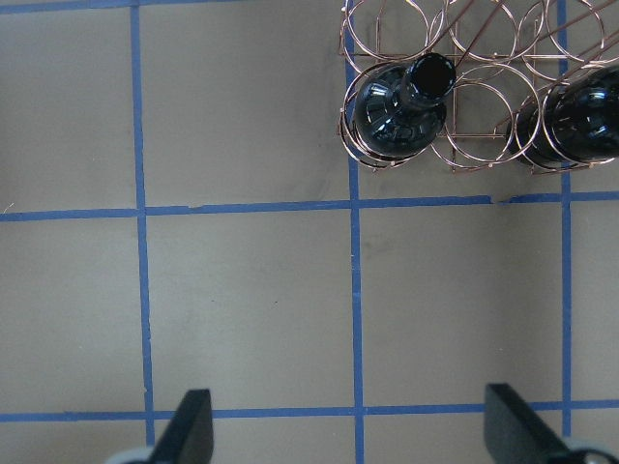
[INFO] the point at column 398, row 303 distance to camera: 510 millimetres
[INFO] the point at column 37, row 219 distance to camera: 516 millimetres
[INFO] the point at column 336, row 256 distance to camera: 509 millimetres
[INFO] the point at column 372, row 234 distance to camera: 507 millimetres
[INFO] the point at column 515, row 74 distance to camera: 496 millimetres
